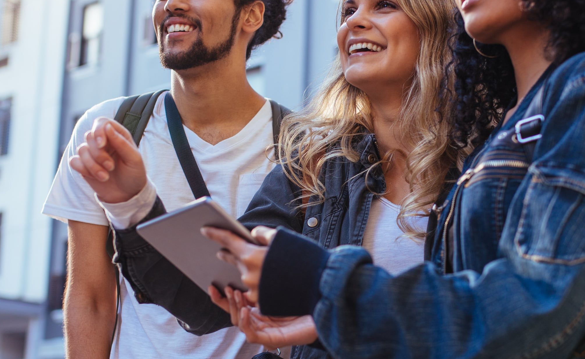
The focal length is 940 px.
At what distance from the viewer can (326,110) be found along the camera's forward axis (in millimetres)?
3063

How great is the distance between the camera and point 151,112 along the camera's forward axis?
320 cm

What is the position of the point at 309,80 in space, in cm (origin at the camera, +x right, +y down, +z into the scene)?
(35, -198, 1901)

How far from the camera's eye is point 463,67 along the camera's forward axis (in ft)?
7.43

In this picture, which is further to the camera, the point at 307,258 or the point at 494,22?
the point at 494,22

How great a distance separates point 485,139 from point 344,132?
689mm

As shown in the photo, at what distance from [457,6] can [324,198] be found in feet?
2.42

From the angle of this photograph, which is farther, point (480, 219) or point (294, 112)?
point (294, 112)

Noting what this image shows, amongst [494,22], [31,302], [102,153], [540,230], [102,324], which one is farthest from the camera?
[31,302]

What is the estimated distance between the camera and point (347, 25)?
2.96m

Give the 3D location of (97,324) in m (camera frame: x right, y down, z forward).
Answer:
(-0.60, 0.45, 2.95)

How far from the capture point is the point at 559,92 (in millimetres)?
1613

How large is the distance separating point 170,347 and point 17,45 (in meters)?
24.2

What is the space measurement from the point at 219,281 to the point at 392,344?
531mm

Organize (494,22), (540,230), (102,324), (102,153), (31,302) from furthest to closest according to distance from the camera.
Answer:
1. (31,302)
2. (102,324)
3. (102,153)
4. (494,22)
5. (540,230)

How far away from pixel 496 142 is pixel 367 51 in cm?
122

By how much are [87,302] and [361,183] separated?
0.96 meters

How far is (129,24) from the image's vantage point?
75.4 ft

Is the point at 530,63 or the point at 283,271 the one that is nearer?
the point at 283,271

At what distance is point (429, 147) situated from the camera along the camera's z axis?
8.44 feet

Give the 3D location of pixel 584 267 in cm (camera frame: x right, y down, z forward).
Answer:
(44, 13, 140)

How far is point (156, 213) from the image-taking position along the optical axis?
98.2 inches

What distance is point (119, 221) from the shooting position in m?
2.50
